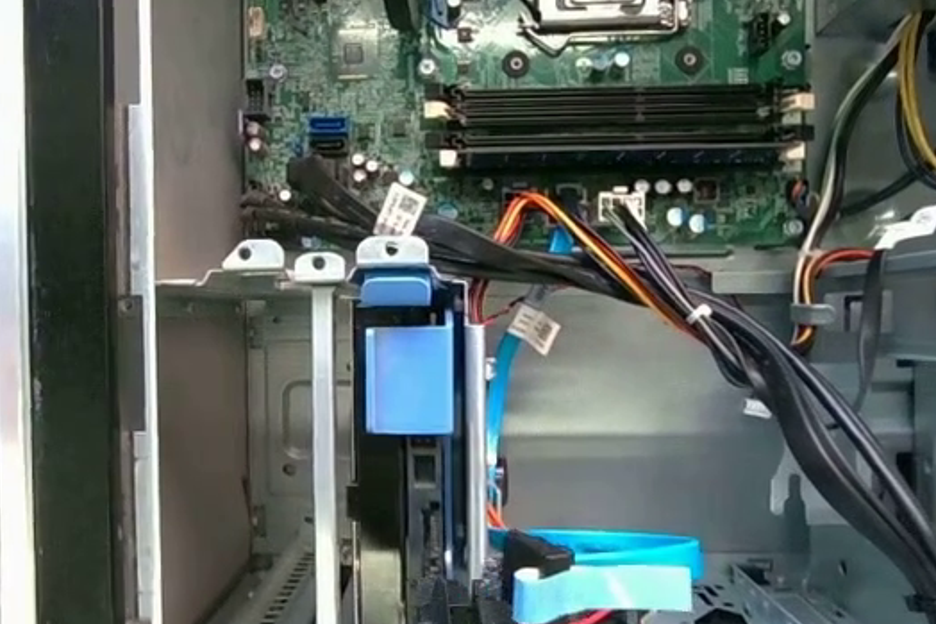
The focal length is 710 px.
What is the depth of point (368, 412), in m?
0.17
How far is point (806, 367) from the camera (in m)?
0.24
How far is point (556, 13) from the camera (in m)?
0.30
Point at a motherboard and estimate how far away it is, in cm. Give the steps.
Location: (586, 49)
Edge pixels: (247, 72), (808, 72)
Span in the image = 808 - 247 = 561 px
Physical span ~ 24.4 cm
Distance = focal length * physical span / span in the image = 710 * 24.4 / 561 = 30.9 cm
